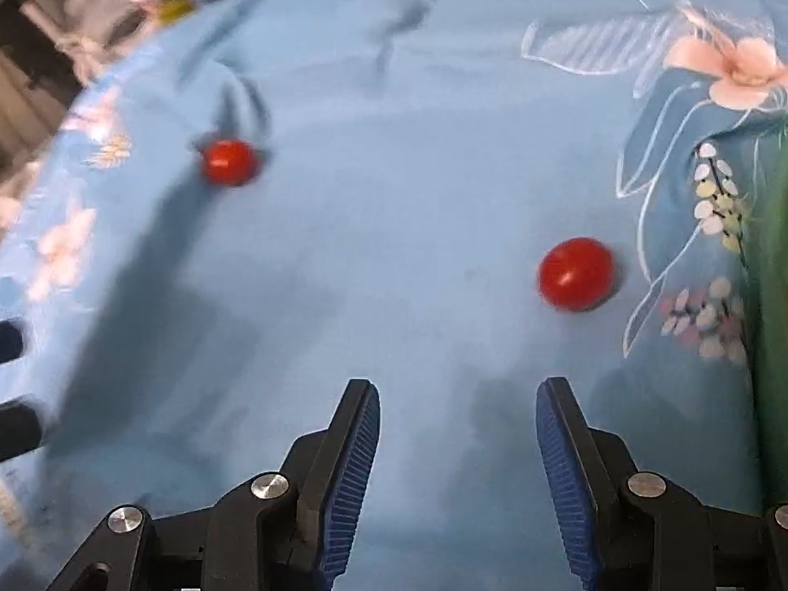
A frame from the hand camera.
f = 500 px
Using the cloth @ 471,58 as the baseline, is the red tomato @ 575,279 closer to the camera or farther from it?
closer
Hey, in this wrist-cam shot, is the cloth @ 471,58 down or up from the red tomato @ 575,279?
up
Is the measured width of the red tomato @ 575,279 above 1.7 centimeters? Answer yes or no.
Yes.
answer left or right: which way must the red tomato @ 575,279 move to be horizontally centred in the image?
left
